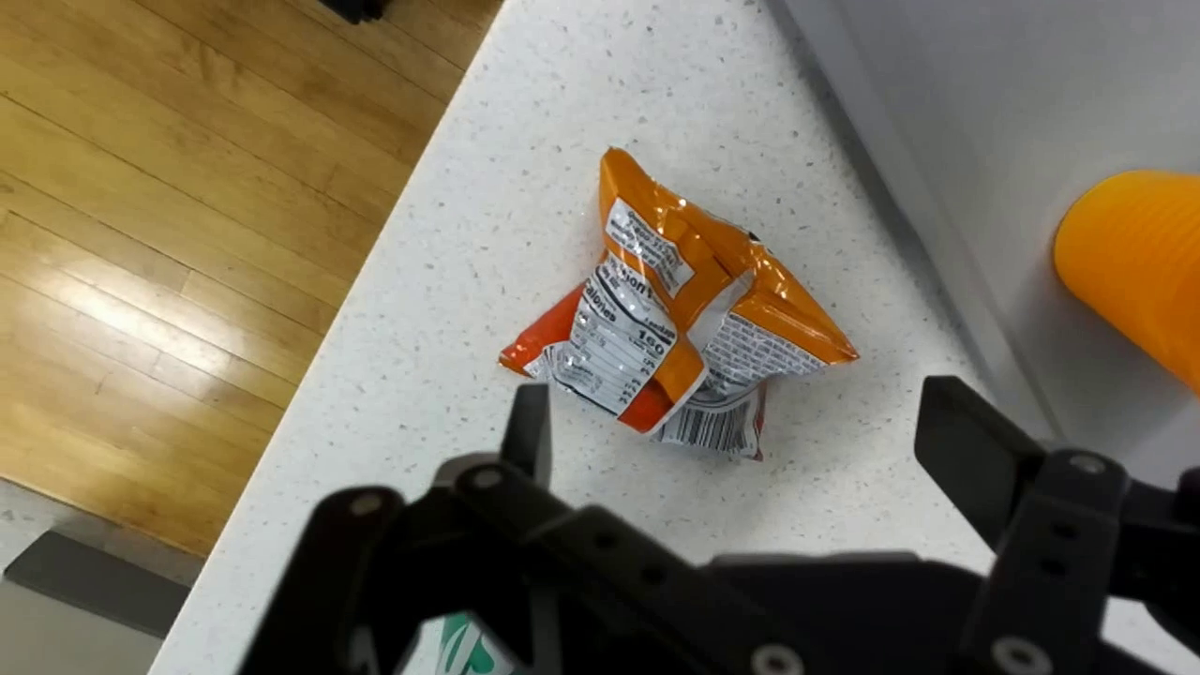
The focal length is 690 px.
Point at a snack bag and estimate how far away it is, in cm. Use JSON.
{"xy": [689, 320], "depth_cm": 24.8}
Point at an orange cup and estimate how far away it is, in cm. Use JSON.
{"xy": [1127, 242], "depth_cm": 24.5}
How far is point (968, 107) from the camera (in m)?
0.26
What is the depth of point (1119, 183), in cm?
26.8
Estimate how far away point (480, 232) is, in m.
0.28
